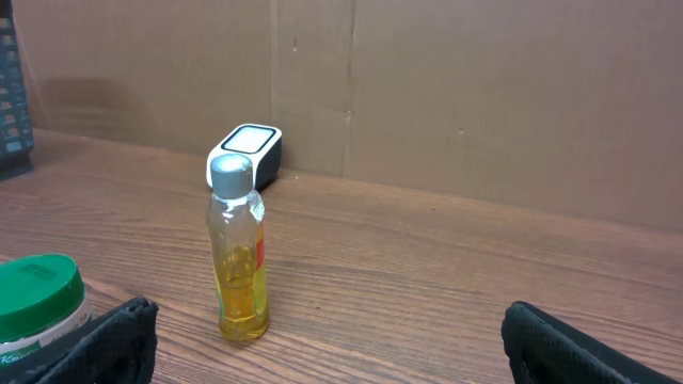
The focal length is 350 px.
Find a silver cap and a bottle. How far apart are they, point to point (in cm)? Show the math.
Silver cap: pixel (231, 165), depth ≈ 25.4 cm
Bottle: pixel (236, 212), depth ≈ 26.3 cm
Gap across the image ≈ 3.5 cm
Depth gap = 26.3 - 25.4 = 0.9 cm
Straight-line distance = sqrt(gap across the image^2 + depth gap^2) = sqrt(3.5^2 + 0.9^2) = 3.6 cm
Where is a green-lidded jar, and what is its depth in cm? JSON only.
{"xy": [46, 309], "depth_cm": 22.8}
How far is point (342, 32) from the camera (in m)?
0.563
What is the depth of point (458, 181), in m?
0.605
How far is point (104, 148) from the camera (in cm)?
72.3
